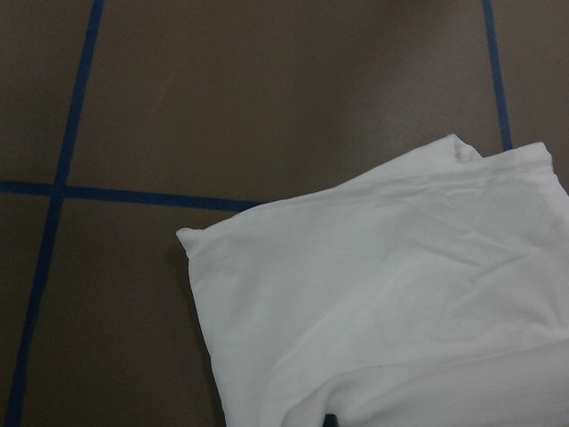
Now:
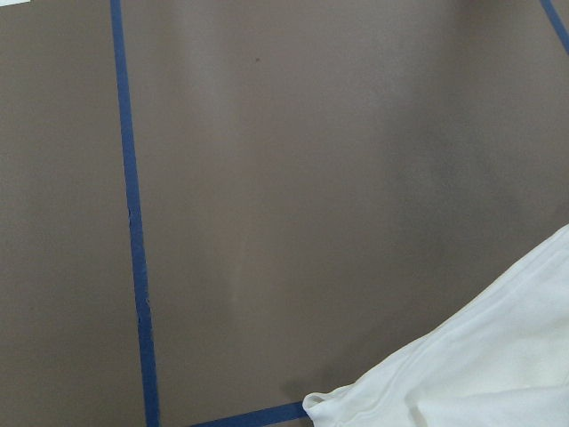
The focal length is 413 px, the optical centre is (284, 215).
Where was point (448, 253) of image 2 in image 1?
[333, 128]
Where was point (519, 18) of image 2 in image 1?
out of view
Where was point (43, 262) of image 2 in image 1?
[10, 42]
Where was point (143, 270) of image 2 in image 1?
[89, 71]
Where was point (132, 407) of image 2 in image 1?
[48, 162]
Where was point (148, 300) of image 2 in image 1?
[86, 92]
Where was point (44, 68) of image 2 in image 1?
out of view
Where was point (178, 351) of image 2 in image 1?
[97, 135]
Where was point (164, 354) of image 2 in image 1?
[86, 133]
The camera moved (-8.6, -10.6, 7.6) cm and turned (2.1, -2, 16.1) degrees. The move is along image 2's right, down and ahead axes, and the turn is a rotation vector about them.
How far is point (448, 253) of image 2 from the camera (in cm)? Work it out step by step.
Match in image 1: (333, 128)
Lens distortion: small
Corrected for the turn = (333, 128) rotated by (-2.1, 2, -16.1) degrees = (323, 131)
Disparity in x = 323 - 448 = -125 px
Pixels from centre = 323 - 284 = 39 px
Depth = (focal length * move right - pixels from centre * move ahead) / disparity = (413 * (-8.6) - 39 * 7.6) / (-125) = (-3551.8 - 296.4) / (-125) = -3848.2 / (-125) = 30.8 cm
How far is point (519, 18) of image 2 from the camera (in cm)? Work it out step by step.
Match in image 1: out of view, so can't triangulate
Depth ~ 38.0 cm
